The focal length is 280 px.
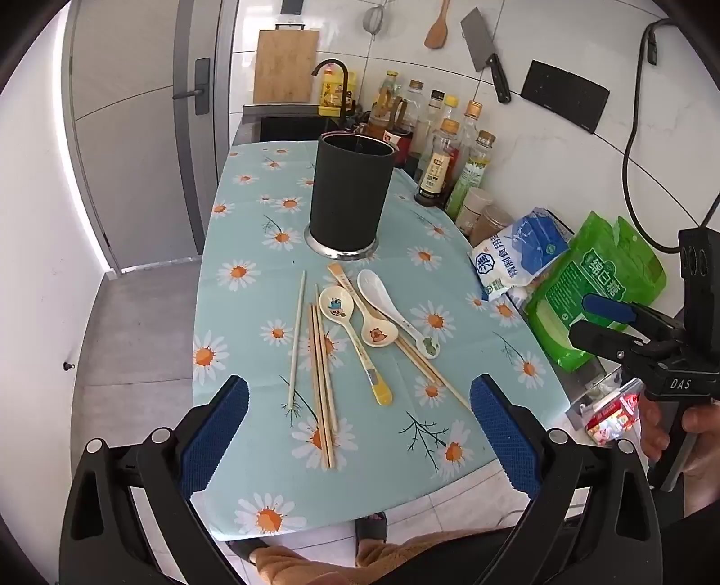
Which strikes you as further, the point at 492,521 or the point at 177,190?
the point at 177,190

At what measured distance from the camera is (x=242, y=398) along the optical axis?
3.95 inches

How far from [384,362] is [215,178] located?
52.36 inches

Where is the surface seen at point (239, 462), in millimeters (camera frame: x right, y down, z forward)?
(-112, 148, 206)

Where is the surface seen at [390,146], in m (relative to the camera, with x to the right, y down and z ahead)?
(0.041, -0.214, 0.344)

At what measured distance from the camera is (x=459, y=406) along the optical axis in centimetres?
28.4

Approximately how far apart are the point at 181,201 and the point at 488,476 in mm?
2031

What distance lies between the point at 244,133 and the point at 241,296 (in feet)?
2.475

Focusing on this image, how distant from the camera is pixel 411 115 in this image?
0.591 metres

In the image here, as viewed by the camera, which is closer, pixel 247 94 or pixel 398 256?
pixel 398 256

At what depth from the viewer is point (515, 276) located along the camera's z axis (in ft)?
1.312

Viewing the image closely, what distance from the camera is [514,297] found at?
0.413 m

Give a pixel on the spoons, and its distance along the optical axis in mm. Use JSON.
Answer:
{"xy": [379, 332], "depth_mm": 330}

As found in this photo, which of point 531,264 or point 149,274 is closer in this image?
point 531,264

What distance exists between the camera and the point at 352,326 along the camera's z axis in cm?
32.1

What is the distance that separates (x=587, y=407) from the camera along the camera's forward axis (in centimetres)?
116.3

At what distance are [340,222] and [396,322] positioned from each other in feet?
0.503

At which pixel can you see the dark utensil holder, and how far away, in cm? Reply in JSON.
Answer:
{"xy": [349, 194], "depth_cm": 33.4}

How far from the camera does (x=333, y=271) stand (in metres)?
0.380
